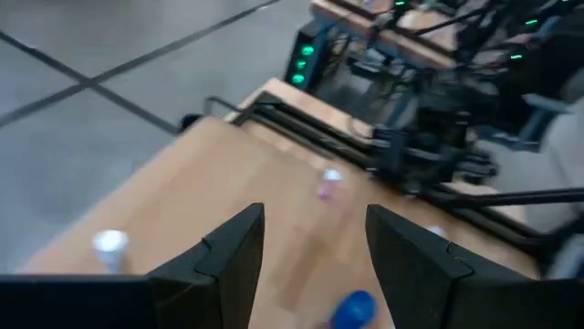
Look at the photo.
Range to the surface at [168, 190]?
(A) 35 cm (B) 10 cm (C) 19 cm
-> A
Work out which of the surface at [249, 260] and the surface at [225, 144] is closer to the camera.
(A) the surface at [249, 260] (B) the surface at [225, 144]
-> A
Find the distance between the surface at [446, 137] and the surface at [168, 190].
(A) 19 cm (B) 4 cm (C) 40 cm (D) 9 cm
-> C
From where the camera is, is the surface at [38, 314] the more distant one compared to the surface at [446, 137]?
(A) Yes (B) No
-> B
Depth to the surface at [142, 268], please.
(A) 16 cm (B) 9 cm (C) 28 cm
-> C
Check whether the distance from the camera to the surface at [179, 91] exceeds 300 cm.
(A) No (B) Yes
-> A
